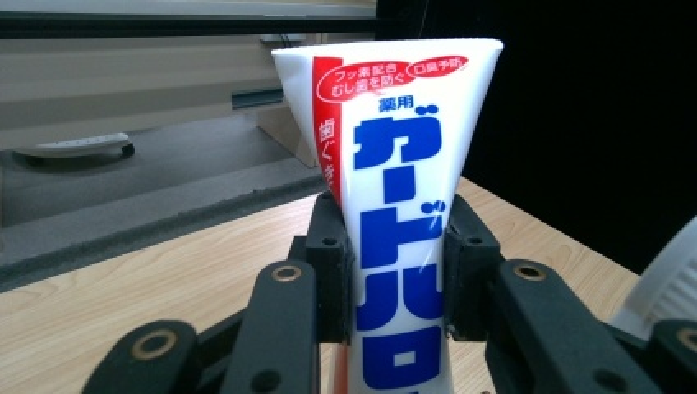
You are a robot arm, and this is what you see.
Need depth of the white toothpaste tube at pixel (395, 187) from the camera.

3.3 inches

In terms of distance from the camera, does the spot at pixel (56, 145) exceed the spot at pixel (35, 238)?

yes

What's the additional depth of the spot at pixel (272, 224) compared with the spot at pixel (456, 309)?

12.8 inches

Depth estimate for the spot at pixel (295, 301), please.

2.5 inches

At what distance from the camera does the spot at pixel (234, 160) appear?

65.1 inches

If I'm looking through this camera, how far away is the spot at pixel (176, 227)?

48.7 inches

